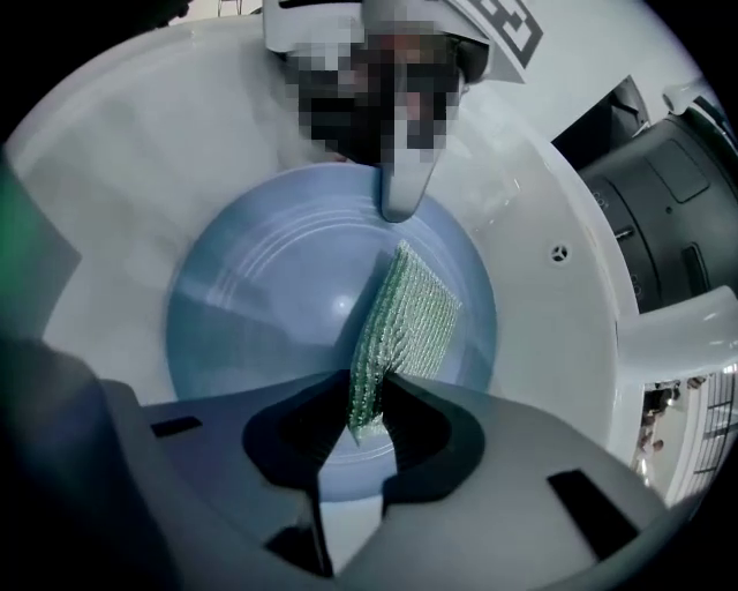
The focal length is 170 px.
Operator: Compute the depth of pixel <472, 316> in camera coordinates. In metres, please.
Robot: about 0.159 m
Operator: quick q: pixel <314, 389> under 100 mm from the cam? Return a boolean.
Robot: true
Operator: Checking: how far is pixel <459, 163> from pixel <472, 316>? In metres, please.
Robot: about 0.174 m
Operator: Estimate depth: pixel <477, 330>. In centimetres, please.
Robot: about 15.6 cm
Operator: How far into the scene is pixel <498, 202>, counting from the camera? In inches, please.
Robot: about 7.1 in
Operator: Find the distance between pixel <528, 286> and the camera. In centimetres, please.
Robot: about 13.8 cm
